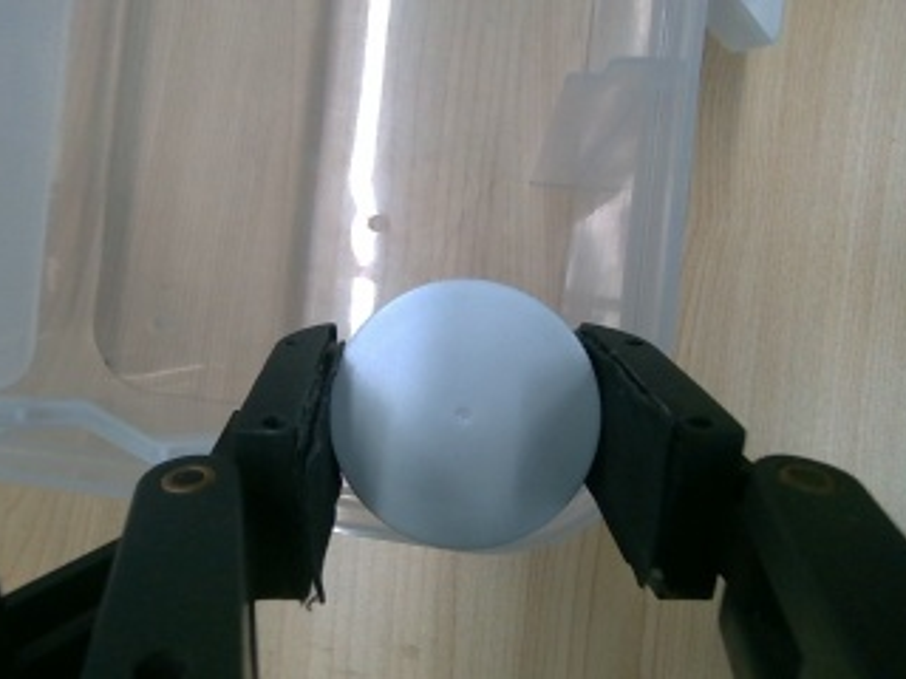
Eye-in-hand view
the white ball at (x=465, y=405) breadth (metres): 0.04
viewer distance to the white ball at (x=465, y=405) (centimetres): 9
